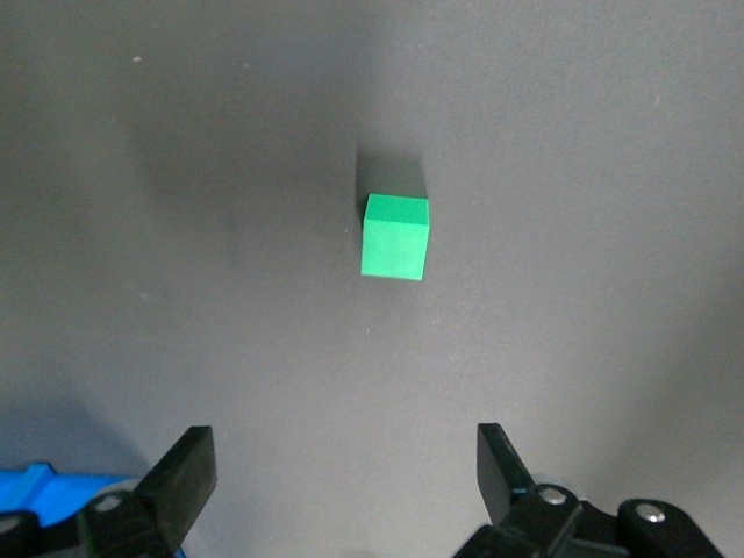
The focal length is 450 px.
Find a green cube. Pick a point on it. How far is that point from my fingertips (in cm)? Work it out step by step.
Where the fingertips would meet: pixel (347, 454), depth ≈ 16.4 cm
Green cube: pixel (396, 220), depth ≈ 24.0 cm
Ahead = object depth − fingertip depth = 24.0 − 16.4 = 7.6 cm
Right of the fingertips ≈ 2.2 cm
Down from the fingertips ≈ -9.6 cm
Straight-line distance = √(ahead² + right² + down²) = √(7.6² + 2.2² + (-9.6)²) = 12.4 cm
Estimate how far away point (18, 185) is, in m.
0.275
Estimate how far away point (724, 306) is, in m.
0.288
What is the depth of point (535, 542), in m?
0.086
